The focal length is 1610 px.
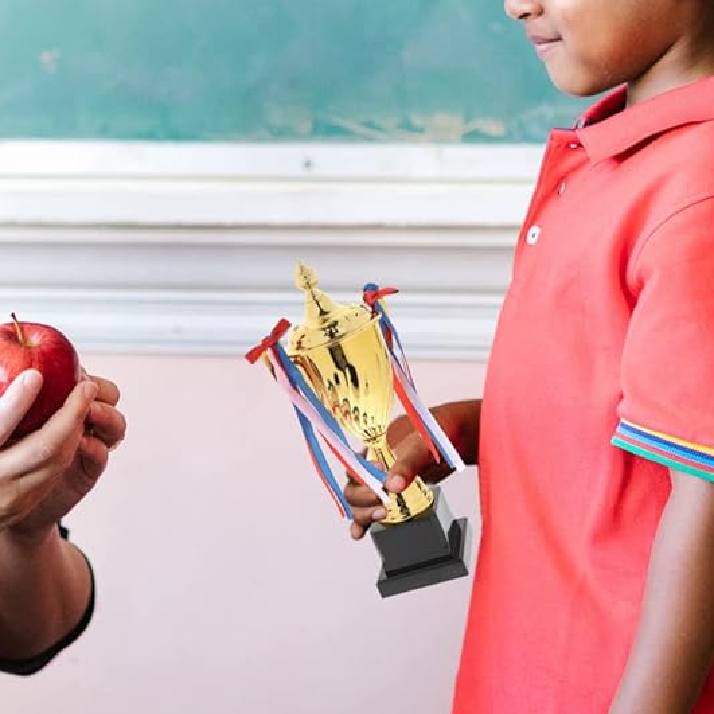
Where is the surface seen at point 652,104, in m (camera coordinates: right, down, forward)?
(0.19, -0.16, 1.01)

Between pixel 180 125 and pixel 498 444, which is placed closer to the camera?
pixel 498 444

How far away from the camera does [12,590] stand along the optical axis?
1.21 meters

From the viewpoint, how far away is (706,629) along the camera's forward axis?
3.10 feet

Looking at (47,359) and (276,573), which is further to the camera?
(276,573)

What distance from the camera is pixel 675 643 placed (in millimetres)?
940

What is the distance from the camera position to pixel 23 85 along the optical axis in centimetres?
146

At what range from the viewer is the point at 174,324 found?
57.8 inches

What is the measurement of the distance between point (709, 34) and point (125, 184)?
599 mm

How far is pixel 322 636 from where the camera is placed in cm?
153

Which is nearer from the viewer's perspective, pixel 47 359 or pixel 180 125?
pixel 47 359

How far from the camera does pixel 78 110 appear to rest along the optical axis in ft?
4.79

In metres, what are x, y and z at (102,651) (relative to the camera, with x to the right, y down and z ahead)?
(-0.25, 0.29, 1.56)

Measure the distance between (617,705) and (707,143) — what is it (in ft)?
1.12

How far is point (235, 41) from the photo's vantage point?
1.43m

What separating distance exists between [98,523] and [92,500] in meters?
0.02

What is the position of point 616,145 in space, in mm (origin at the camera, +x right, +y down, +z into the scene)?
(165, -135, 1030)

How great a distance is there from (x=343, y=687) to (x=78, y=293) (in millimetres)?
453

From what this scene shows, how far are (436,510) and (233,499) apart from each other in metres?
0.42

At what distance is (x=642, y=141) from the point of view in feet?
3.35

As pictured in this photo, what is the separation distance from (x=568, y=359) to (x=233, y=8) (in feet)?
1.80
